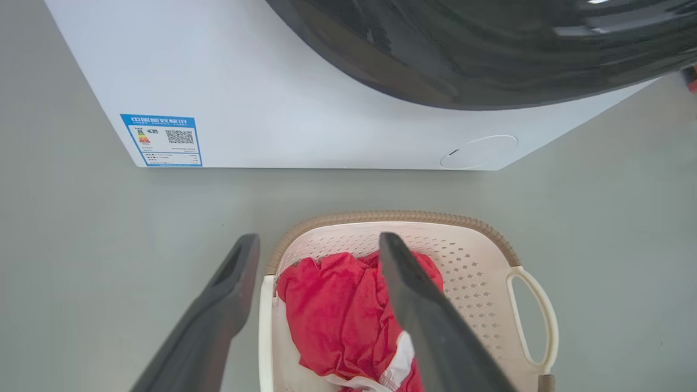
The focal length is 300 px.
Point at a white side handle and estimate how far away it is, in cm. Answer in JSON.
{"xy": [517, 271], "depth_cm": 33.6}
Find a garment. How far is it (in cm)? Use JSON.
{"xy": [354, 343], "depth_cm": 34.3}
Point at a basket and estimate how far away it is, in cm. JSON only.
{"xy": [473, 256], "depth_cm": 37.4}
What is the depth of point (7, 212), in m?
0.347
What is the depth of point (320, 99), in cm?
28.2
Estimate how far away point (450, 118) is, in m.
0.332
